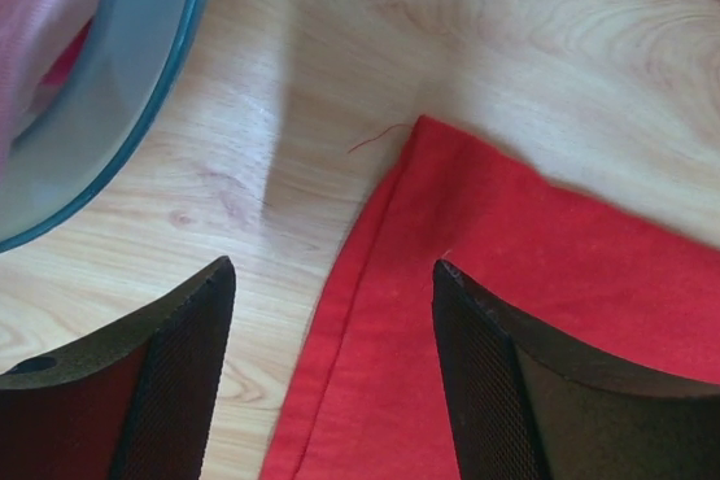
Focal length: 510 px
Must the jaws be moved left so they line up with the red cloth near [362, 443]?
No.

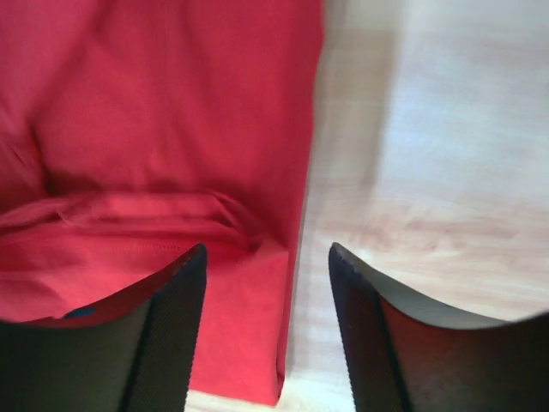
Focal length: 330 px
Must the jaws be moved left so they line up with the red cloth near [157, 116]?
Yes.

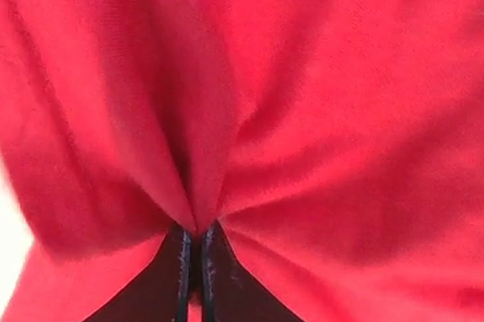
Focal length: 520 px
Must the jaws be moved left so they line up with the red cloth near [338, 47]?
No.

